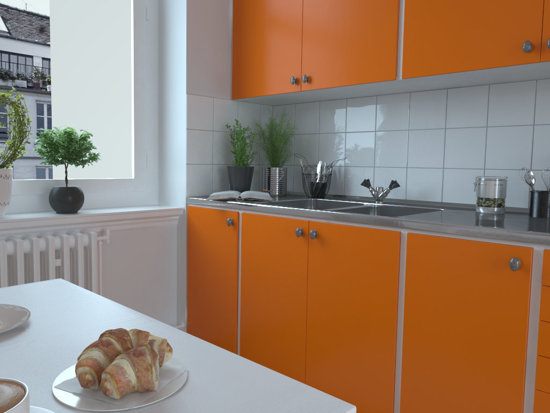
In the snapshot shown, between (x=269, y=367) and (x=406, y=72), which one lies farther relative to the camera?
(x=269, y=367)

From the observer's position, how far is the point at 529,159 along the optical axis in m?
2.00

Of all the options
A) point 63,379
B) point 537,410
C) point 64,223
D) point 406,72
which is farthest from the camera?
point 64,223

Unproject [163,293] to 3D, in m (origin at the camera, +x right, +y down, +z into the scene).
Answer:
(-0.53, 0.51, 2.62)

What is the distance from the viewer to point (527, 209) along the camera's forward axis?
2.00 m

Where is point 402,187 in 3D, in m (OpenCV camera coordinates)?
(0.72, -0.07, 2.41)

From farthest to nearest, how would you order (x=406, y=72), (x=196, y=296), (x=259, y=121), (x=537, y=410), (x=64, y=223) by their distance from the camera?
(x=259, y=121) > (x=196, y=296) > (x=64, y=223) > (x=406, y=72) > (x=537, y=410)

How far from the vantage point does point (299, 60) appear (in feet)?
7.79

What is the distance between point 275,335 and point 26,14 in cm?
185

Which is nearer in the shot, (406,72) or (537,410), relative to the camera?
(537,410)

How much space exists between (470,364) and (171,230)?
5.37 ft

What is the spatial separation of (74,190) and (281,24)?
1.32 m

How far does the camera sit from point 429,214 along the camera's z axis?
1853 millimetres

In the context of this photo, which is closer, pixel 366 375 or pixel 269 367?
pixel 366 375

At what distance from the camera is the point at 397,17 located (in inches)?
78.7

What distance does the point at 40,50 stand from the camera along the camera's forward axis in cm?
223

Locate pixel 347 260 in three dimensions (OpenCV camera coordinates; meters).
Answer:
(0.34, 0.23, 1.86)

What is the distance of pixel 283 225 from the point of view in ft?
6.84

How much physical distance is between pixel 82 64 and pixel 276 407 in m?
2.24

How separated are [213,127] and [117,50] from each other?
640 mm

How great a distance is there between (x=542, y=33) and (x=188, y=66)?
163 centimetres

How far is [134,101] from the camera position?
2.59m

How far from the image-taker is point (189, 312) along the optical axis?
260 cm
